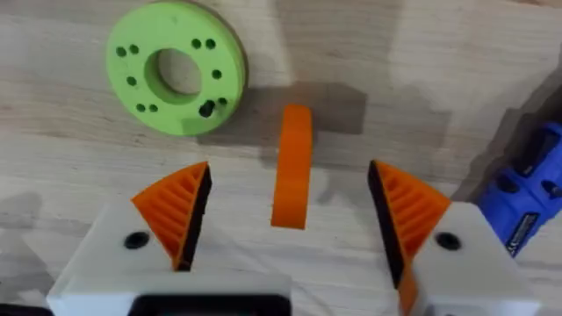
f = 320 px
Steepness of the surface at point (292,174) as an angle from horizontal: 52 degrees
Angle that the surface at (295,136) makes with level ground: 75 degrees
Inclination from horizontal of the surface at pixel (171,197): 88 degrees
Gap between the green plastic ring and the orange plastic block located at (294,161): 30 millimetres
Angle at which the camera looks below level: 58 degrees
